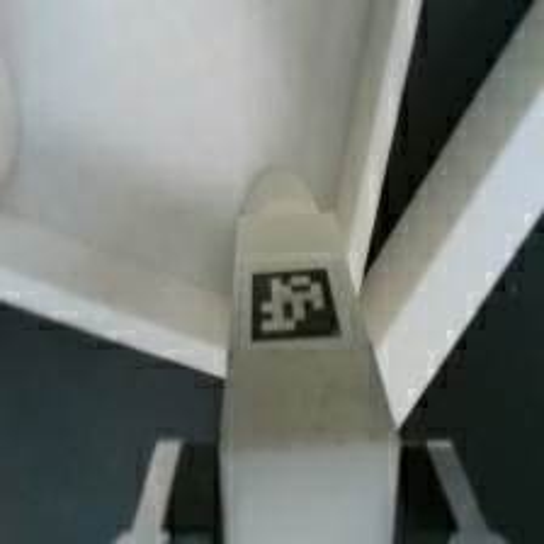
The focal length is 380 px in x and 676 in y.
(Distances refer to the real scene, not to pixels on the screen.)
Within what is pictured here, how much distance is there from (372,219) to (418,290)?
2.2cm

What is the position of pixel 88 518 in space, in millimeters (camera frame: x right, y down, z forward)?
(-86, 65, 176)

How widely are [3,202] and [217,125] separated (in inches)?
3.28

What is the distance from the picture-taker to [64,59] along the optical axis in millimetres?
136

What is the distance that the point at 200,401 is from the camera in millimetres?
167

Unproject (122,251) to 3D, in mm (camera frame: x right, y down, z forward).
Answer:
(-61, -4, 152)

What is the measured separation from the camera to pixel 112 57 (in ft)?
0.449

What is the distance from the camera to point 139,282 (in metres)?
0.150

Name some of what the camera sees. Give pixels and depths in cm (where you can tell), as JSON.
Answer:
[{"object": "tabletop", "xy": [93, 416], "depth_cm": 16.6}, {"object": "leg", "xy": [302, 329]}]

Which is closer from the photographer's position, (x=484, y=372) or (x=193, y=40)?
(x=193, y=40)

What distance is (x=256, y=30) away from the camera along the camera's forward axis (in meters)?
0.137

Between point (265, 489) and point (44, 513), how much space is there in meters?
0.156

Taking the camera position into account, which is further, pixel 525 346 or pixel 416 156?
pixel 525 346

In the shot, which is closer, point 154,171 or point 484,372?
point 154,171

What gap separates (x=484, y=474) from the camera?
0.598ft

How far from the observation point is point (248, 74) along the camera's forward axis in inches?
5.52

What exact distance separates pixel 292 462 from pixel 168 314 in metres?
0.092

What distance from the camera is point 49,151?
14.3cm
